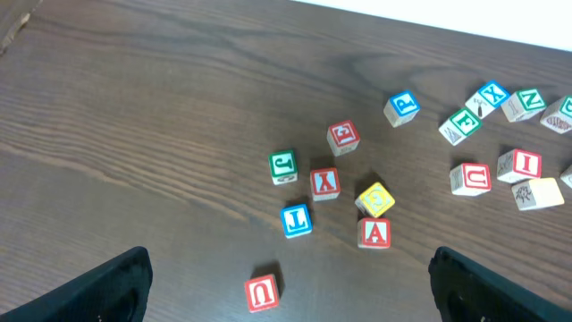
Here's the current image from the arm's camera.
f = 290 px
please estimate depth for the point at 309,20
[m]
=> Approx. 0.450 m.
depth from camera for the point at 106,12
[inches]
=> Approx. 18.6 in.
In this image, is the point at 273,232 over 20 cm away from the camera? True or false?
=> True.
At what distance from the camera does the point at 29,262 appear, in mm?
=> Approx. 345 mm.
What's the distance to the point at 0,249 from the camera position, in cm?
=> Approx. 35.1 cm.
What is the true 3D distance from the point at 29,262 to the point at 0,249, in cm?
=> Approx. 4.3 cm.
